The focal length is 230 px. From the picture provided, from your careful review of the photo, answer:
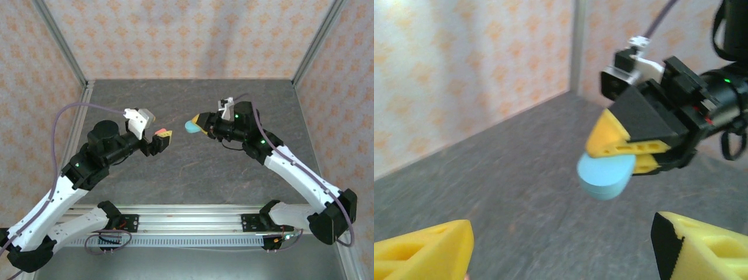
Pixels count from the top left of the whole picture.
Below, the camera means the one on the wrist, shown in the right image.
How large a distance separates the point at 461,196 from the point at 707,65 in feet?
2.400

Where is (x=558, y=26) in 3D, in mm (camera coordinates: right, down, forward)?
(1, -399, 795)

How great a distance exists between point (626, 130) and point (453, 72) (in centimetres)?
56.8

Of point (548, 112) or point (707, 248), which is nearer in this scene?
point (707, 248)

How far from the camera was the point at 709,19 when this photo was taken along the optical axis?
22.95 inches

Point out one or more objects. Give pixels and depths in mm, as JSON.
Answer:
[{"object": "teal charging case", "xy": [604, 176], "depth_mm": 180}]

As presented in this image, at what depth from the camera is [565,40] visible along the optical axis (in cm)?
85.1

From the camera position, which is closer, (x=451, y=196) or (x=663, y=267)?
(x=663, y=267)

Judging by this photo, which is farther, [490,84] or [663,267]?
[490,84]

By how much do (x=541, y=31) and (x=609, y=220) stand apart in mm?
617

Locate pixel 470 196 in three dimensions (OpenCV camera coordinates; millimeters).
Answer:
(-208, 133, 540)

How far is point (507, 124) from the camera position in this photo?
771mm

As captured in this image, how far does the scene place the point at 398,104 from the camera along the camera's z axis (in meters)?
0.545

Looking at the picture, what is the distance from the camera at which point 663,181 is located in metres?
0.595

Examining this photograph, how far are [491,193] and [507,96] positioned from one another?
0.357 metres

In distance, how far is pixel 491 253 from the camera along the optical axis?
43.7cm

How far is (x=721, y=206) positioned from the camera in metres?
0.538

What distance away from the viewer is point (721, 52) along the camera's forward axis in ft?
0.704
